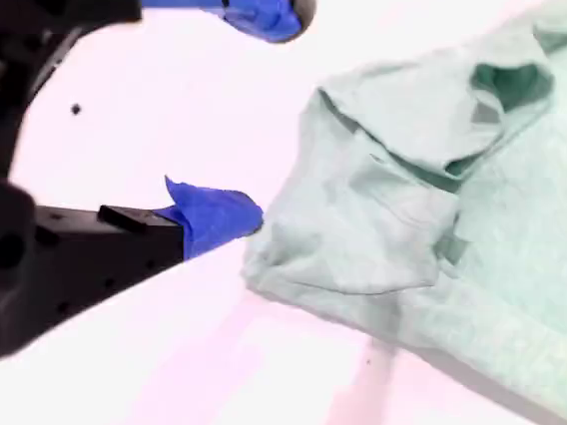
[request] How far off is pixel (379,132) from whoever took this picture?
[reply] 22.6 centimetres
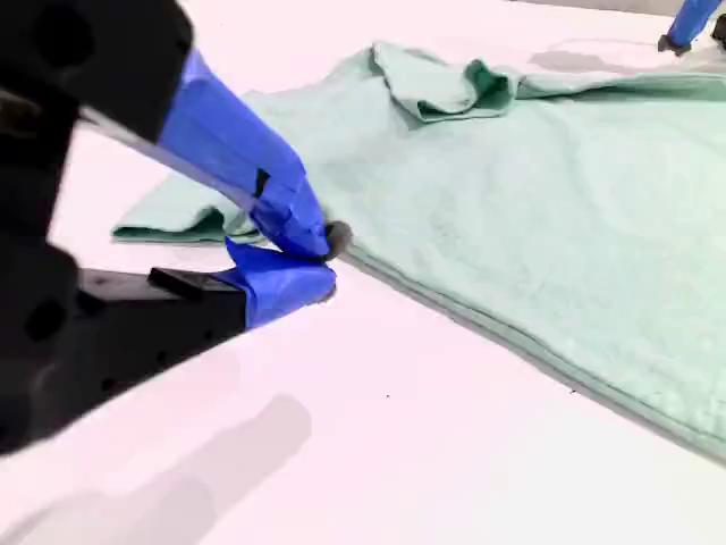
[request] How far off is pixel (174,240) from whoever took this picture?
[reply] 20.2 centimetres
